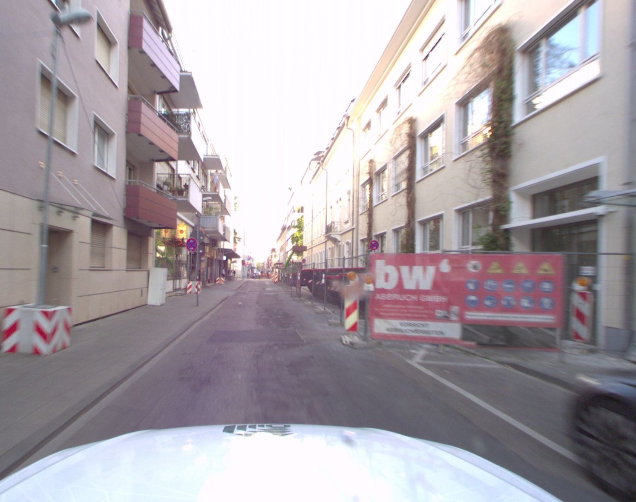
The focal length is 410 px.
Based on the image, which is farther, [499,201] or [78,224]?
[499,201]

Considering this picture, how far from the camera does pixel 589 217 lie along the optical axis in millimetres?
10159

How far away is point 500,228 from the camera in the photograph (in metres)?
12.9

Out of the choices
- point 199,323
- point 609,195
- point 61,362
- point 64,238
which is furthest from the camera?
point 199,323

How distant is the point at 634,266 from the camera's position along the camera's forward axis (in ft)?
29.3

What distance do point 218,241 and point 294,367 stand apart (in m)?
33.4

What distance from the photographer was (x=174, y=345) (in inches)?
345

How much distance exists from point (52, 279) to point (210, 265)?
30762mm

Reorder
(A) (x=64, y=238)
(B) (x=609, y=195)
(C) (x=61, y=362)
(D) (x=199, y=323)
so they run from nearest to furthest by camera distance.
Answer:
(C) (x=61, y=362)
(B) (x=609, y=195)
(A) (x=64, y=238)
(D) (x=199, y=323)

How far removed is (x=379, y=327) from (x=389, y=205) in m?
15.8

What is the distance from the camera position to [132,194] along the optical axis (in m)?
12.7

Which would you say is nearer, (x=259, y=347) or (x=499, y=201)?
(x=259, y=347)

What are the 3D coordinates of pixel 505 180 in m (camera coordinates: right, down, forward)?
(5.24, -1.98, 13.04)

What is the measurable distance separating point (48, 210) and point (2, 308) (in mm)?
1886

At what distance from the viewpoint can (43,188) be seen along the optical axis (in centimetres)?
775

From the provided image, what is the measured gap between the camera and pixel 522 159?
41.0ft

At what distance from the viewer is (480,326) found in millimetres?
8533

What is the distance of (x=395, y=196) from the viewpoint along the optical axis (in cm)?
2314

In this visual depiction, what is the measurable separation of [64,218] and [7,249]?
2306 mm

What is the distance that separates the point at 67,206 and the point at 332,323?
304 inches

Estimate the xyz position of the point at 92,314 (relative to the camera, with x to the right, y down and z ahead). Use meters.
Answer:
(-6.07, 1.69, 10.20)

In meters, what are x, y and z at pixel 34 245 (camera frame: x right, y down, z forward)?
(-5.60, -0.11, 7.38)

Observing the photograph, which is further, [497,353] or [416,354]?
[497,353]
